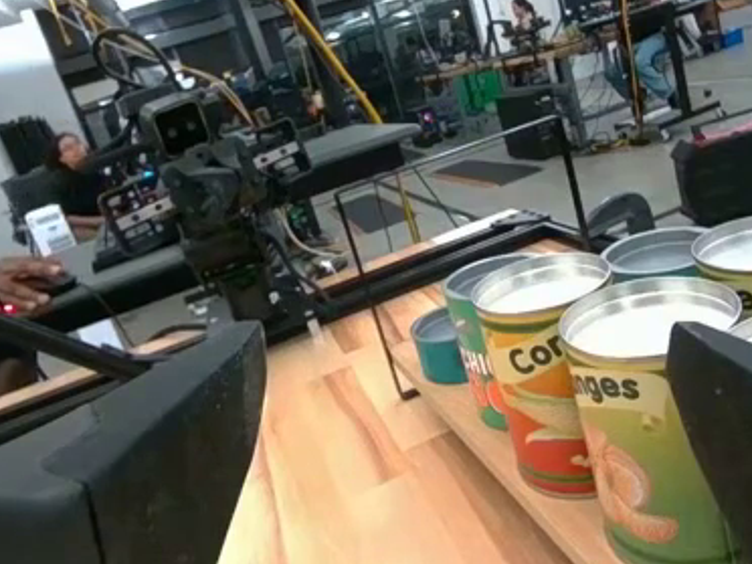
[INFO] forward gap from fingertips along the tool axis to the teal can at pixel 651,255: 0.235 meters
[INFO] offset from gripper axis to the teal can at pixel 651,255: 0.118 meters to the right, 0.082 meters down
